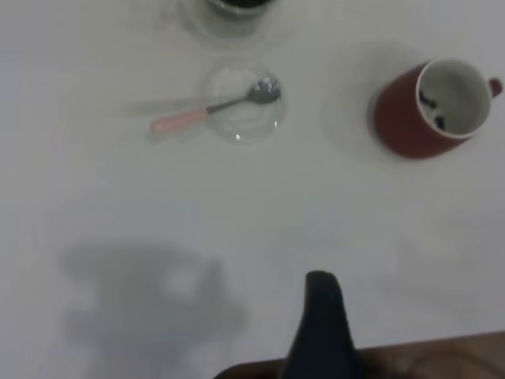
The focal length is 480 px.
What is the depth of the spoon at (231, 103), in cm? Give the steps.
True size: about 12.8 cm
Opposite edges: (163, 131), (278, 85)
Apparent size = sqrt((278 - 163)^2 + (131 - 85)^2) = 124 px
Depth = focal length * true size / apparent size = 480 * 12.8 / 124 = 49.5 cm
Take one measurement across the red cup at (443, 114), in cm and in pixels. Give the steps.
True size: about 8.1 cm
Opposite edges: (417, 67), (459, 144)
Apparent size = sqrt((459 - 417)^2 + (144 - 67)^2) = 88 px
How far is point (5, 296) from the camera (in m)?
0.433
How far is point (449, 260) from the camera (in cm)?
52.0
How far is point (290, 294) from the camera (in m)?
0.484
